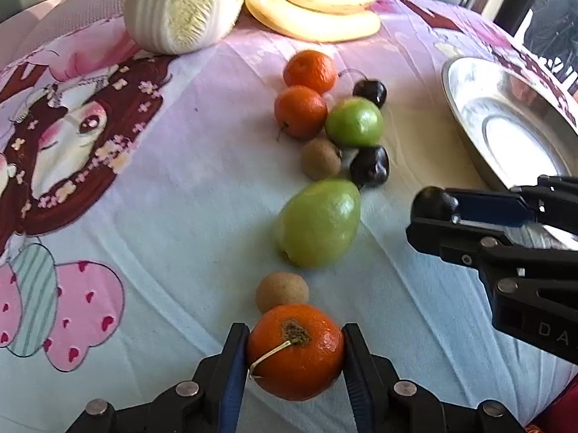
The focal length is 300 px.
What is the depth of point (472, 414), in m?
0.064
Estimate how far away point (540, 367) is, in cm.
14.4
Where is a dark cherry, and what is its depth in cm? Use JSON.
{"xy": [369, 169], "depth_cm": 17.6}
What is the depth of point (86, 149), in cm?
18.1
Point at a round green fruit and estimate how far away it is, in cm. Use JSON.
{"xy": [355, 123], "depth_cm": 16.8}
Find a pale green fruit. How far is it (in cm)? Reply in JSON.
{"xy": [317, 225], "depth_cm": 14.1}
